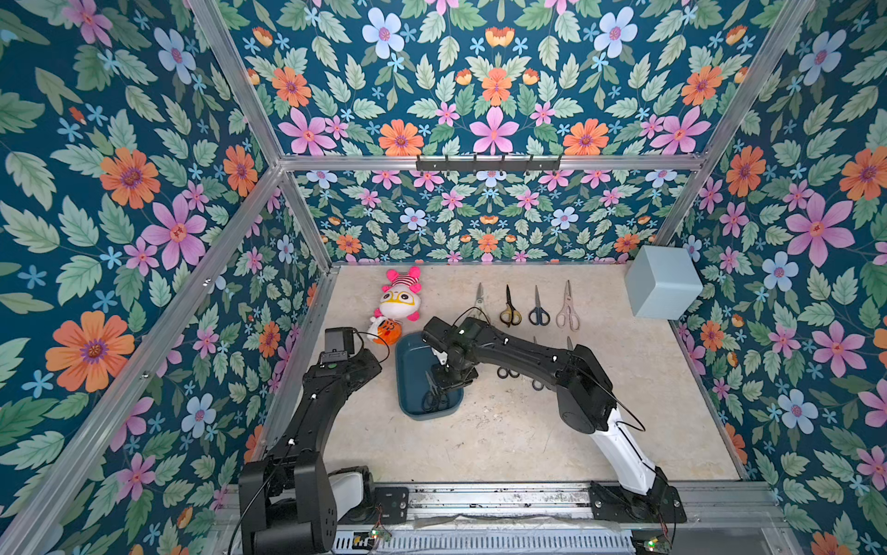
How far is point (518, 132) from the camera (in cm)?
90.5
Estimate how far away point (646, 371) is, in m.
0.965
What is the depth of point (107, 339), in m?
0.533
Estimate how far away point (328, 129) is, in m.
0.893
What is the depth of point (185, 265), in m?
0.678
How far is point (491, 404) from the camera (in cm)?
90.8
